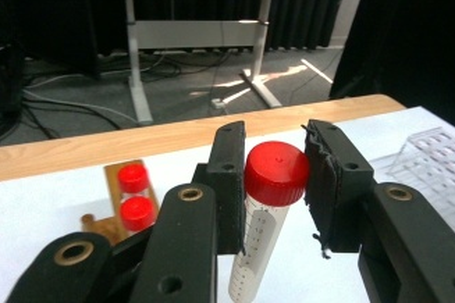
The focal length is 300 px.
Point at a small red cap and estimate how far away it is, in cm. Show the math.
Pixel: (134, 179)
Opposite edges: (118, 178), (148, 178)
Size in the image = 148 - 118 = 30 px
Actual size ≈ 1.9 cm
Depth = focal length · actual size / size in the image = 300 · 1.9 / 30 = 19.0 cm
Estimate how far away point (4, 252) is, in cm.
28.6
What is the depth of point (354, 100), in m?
0.686
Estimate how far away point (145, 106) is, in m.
1.562
